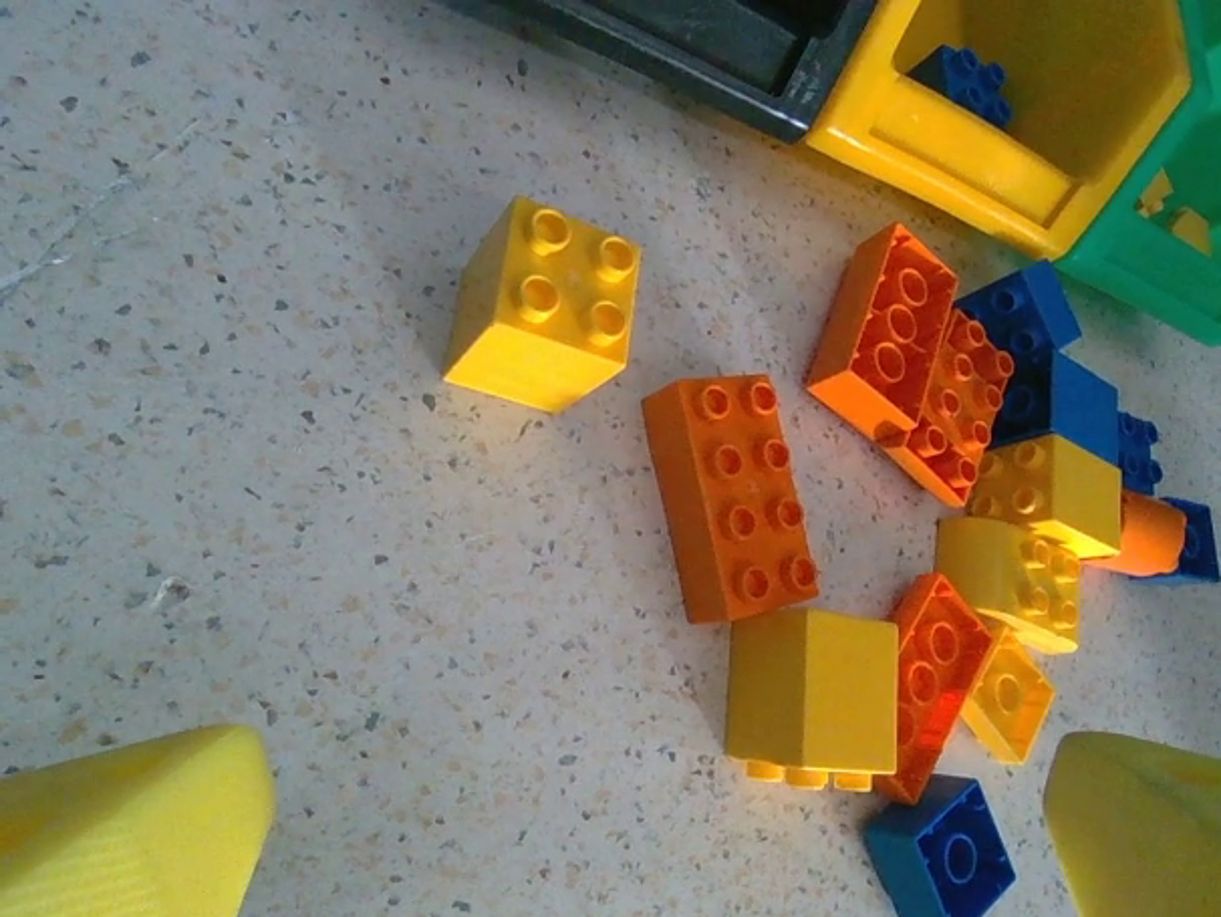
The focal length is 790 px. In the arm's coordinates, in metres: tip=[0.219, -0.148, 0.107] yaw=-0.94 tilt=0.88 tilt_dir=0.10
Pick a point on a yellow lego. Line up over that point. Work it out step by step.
Yellow lego: at (549, 283)
Going straight down, the gripper lands at: (426, 730)
Error right in the picture ≈ 0.006 m
Error up in the picture ≈ 0.091 m
Picture right, in the arm's axes = (cos(yaw), sin(yaw)) = (cos(-0.94), sin(-0.94)) = (0.590, -0.808)
Picture up, in the arm's axes = (-sin(yaw), cos(yaw)) = (0.808, 0.590)
Move = error right · picture right + error up · picture up = 0.006 · (0.590, -0.808) + 0.091 · (0.808, 0.590) = (0.077, 0.049) m
Goal = tip + move = (0.219, -0.148) + (0.077, 0.049) = (0.296, -0.099) m
Distance to move = √(0.077² + 0.049²) = 0.091 m
Already lined up (within 0.02 m)? 0.091 ≥ 0.02, so no
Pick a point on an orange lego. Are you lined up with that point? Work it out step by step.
Orange lego: at (736, 522)
Going straight down, the gripper lands at: (426, 730)
Error right in the picture ≈ 0.071 m
Error up in the picture ≈ 0.051 m
Picture right, in the arm's axes = (cos(yaw), sin(yaw)) = (cos(-0.94), sin(-0.94)) = (0.590, -0.808)
Picture up, in the arm's axes = (-sin(yaw), cos(yaw)) = (0.808, 0.590)
Move = error right · picture right + error up · picture up = 0.071 · (0.590, -0.808) + 0.051 · (0.808, 0.590) = (0.083, -0.027) m
Goal = tip + move = (0.219, -0.148) + (0.083, -0.027) = (0.302, -0.175) m
Distance to move = √(0.083² + (-0.027)²) = 0.087 m
Lined up (within 0.02 m)? 0.087 ≥ 0.02, so no
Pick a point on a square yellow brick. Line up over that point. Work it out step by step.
Square yellow brick: at (1044, 484)
Going straight down, the gripper lands at: (426, 730)
Error right in the picture ≈ 0.190 m
Error up in the picture ≈ 0.075 m
Picture right, in the arm's axes = (cos(yaw), sin(yaw)) = (cos(-0.94), sin(-0.94)) = (0.590, -0.808)
Picture up, in the arm's axes = (-sin(yaw), cos(yaw)) = (0.808, 0.590)
Move = error right · picture right + error up · picture up = 0.190 · (0.590, -0.808) + 0.075 · (0.808, 0.590) = (0.173, -0.109) m
Goal = tip + move = (0.219, -0.148) + (0.173, -0.109) = (0.392, -0.257) m
Distance to move = √(0.173² + (-0.109)²) = 0.204 m
Already lined up (within 0.02 m)? 0.204 ≥ 0.02, so no
